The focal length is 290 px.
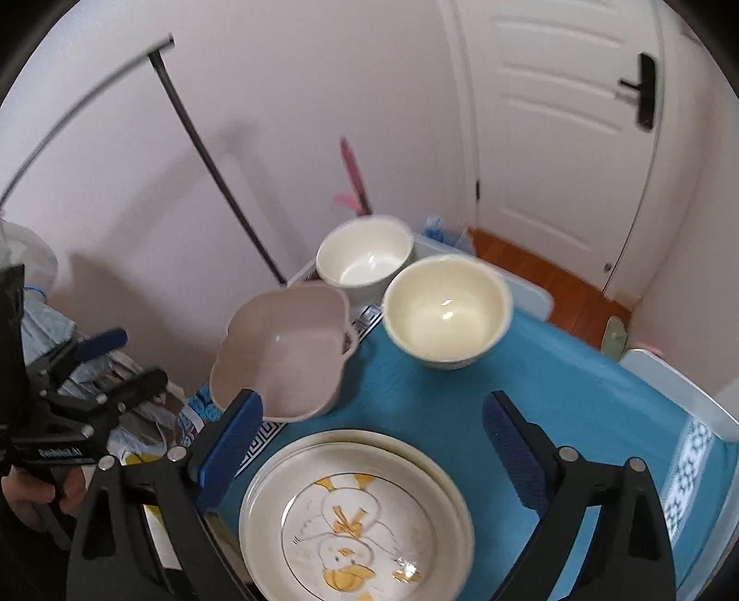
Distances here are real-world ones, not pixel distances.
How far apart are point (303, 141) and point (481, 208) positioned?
982 mm

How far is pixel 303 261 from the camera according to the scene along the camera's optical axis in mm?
804

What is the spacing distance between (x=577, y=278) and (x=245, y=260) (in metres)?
1.344

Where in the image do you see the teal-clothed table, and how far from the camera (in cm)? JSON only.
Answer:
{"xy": [577, 402], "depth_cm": 20.9}

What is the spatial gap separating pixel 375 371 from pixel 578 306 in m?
1.133

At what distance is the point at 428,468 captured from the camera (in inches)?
7.31

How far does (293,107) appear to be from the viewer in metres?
0.534

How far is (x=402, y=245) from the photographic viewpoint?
33.4 cm

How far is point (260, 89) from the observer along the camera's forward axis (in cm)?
45.5

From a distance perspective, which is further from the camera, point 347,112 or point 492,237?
point 492,237

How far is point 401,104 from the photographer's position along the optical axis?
0.727 meters

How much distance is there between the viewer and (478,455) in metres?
0.213

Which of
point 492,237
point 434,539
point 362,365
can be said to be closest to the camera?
point 434,539

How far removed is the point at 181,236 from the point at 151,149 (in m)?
0.215

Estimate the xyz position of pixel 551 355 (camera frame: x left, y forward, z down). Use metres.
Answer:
(-0.187, 0.244, 0.046)

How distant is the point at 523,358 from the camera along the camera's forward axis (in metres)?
0.253

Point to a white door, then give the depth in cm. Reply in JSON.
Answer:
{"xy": [554, 116], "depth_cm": 65.8}

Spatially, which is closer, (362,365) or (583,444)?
(583,444)

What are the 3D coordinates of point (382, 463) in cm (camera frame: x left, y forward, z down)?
(-1.2, 20.1, 12.0)
